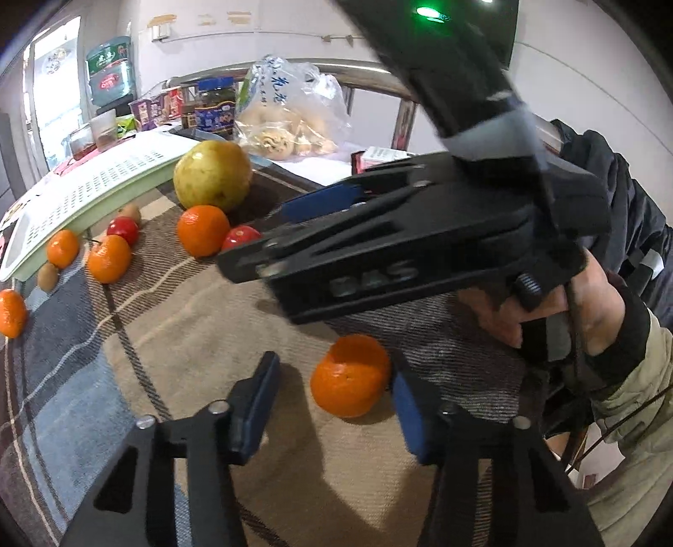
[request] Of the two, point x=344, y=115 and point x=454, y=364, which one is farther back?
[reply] point x=344, y=115
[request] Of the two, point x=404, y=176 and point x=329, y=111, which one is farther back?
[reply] point x=329, y=111
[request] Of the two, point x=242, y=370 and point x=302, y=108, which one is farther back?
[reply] point x=302, y=108
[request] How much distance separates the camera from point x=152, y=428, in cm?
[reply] 5.7 centimeters
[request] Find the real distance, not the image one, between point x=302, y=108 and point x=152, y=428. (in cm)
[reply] 34.0 centimeters
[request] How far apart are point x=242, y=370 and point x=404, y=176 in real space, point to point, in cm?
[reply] 13.1 centimeters
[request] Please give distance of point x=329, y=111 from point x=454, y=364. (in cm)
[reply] 31.9 centimeters
